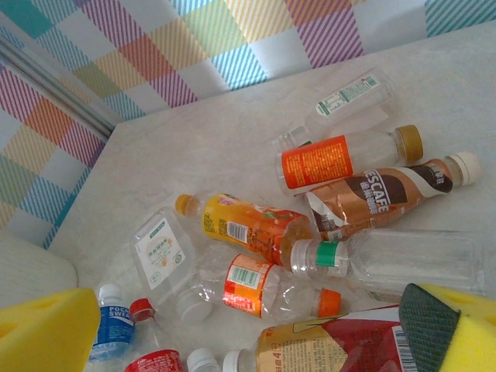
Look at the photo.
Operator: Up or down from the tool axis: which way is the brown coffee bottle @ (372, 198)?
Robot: down
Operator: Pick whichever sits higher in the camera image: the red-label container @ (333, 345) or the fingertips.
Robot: The fingertips
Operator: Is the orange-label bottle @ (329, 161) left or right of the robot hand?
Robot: right
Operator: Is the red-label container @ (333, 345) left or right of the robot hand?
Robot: right
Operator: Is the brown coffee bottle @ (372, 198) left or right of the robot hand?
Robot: right
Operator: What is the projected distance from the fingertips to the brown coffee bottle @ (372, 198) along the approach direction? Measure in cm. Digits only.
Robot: 18.9
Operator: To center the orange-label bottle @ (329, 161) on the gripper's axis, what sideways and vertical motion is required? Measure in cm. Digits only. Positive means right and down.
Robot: 9.2, 5.1
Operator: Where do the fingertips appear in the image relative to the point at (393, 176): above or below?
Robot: Below
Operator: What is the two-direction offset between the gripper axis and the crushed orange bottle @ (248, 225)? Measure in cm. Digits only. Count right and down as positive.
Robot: 0.2, 11.6
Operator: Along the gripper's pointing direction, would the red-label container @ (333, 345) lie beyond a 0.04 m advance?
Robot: Yes
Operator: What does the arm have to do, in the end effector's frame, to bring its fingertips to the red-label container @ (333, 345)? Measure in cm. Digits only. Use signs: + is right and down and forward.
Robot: 6.7, 14.1, 8.9
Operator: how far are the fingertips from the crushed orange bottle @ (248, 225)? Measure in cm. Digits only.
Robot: 24.8
